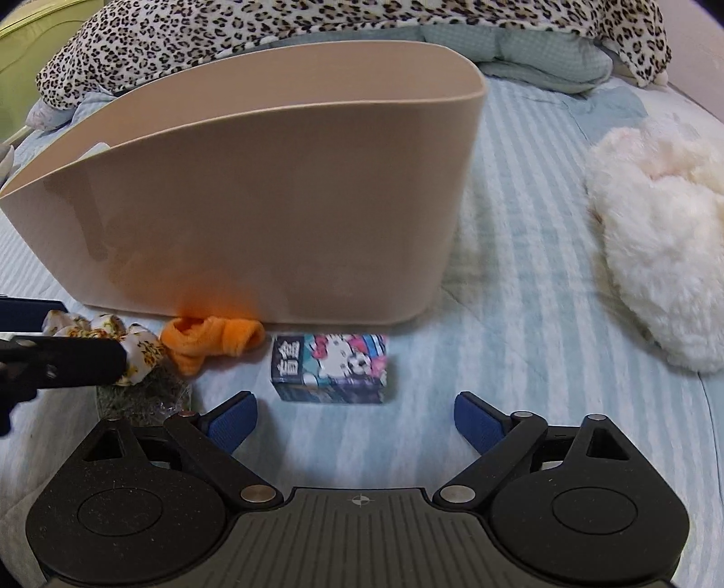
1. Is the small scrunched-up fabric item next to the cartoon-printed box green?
No, the scrunched-up fabric item is orange.
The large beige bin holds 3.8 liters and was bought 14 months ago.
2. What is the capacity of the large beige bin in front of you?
3.8 liters.
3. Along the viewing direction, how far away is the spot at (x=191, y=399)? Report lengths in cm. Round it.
around 16 cm
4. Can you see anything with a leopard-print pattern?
Yes, there is leopard-print fabric at the back of the bed.
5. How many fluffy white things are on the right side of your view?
Just one.
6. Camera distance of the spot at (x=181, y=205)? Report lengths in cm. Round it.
around 10 cm
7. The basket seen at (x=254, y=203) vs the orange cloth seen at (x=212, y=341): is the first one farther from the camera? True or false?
false
